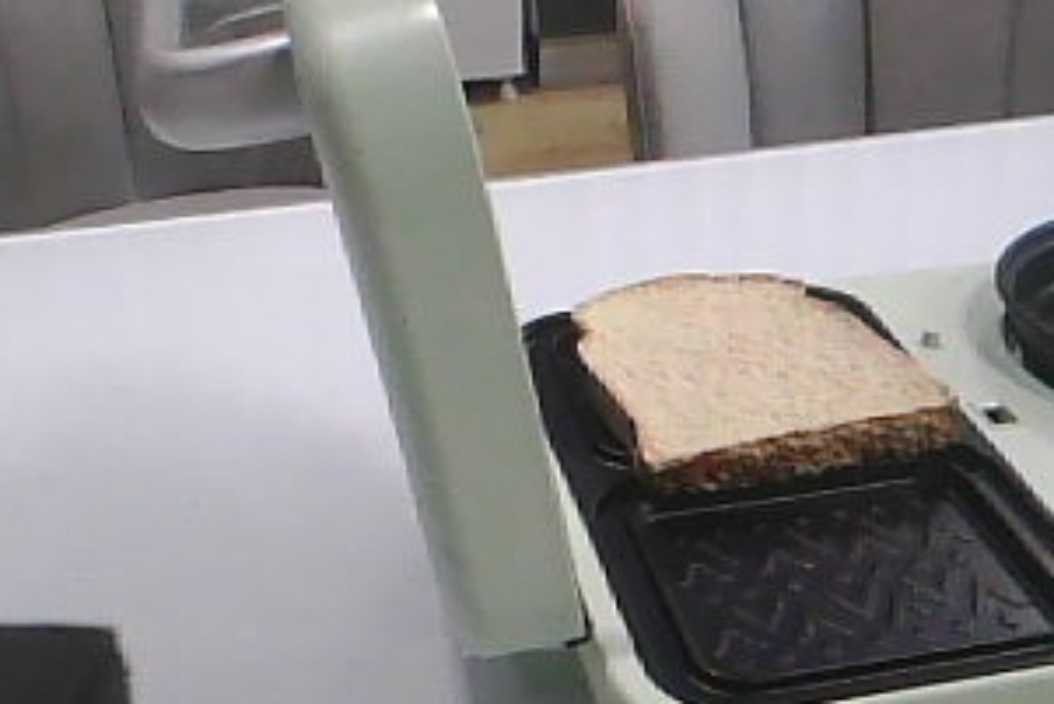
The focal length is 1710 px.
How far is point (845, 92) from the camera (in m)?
1.475
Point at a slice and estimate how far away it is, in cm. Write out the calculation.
Location: (740, 380)
Endpoints: (599, 403), (895, 345)
Size in pixels = √((895 − 599)² + (403 − 345)²) = 302 px
Actual size ≈ 10.5 cm
Depth = focal length × actual size ÷ size in pixels = 1710 × 10.5 ÷ 302 = 59.5 cm
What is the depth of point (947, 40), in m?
1.461
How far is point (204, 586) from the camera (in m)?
0.595
